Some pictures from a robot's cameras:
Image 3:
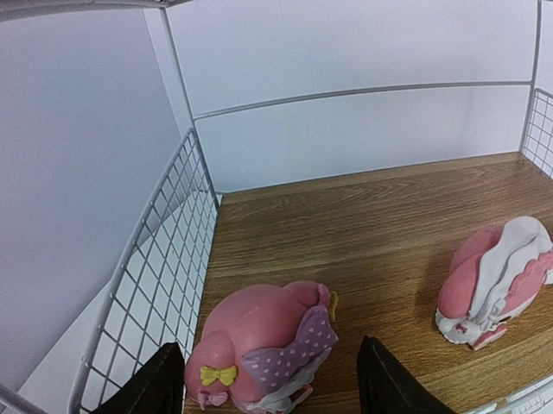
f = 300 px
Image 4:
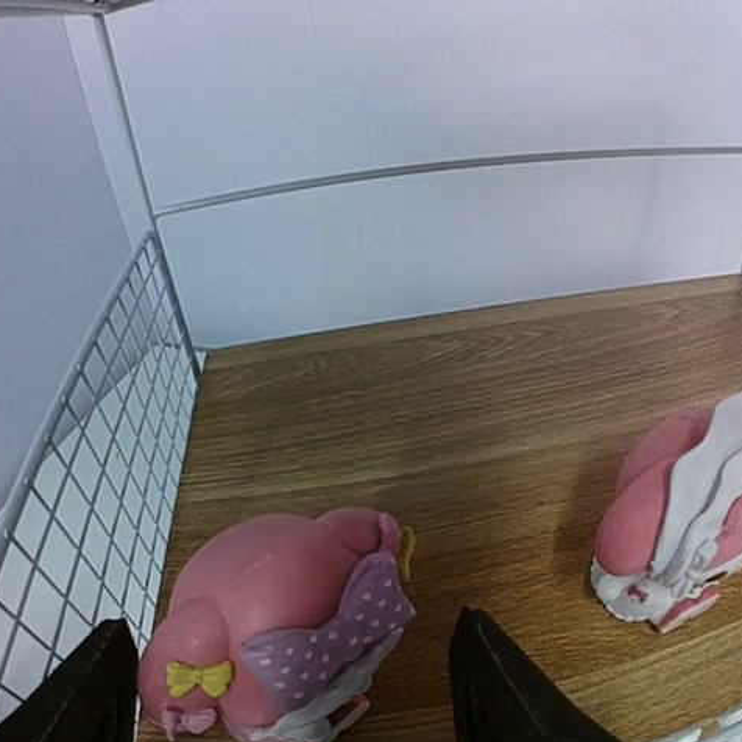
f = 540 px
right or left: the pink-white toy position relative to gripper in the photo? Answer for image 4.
Right
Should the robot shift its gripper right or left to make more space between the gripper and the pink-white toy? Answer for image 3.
Left
